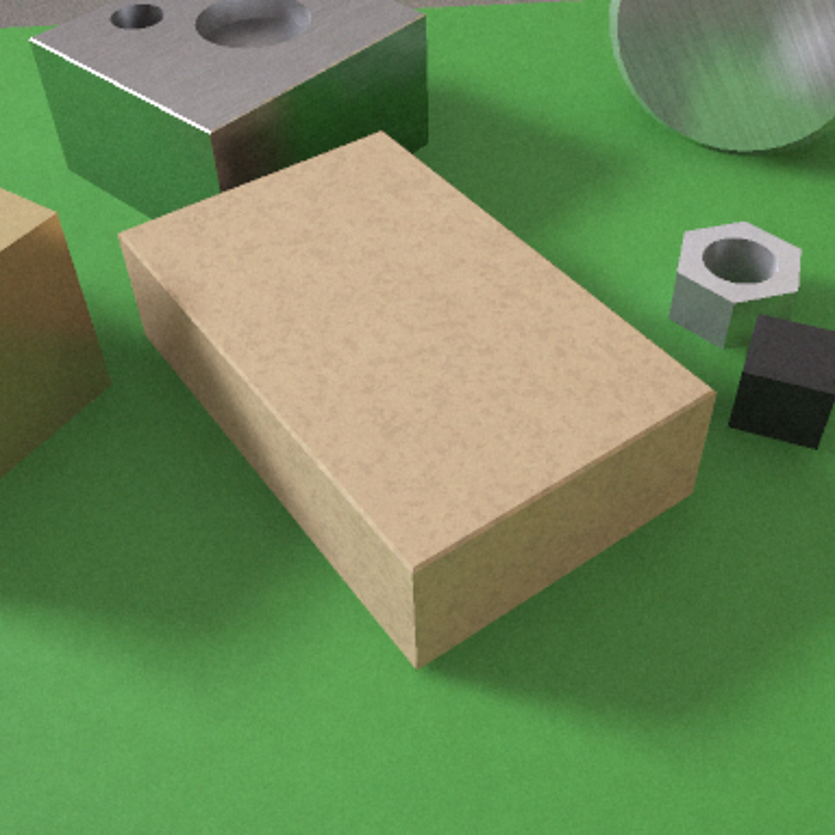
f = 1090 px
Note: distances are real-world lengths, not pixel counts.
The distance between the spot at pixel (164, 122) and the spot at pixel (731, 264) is 164 mm.
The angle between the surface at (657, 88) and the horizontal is 90 degrees.
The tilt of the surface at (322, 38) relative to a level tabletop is 0 degrees.
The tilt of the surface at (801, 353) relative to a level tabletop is 0 degrees.
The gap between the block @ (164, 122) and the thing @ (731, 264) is 103 mm.
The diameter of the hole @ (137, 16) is 16 mm.
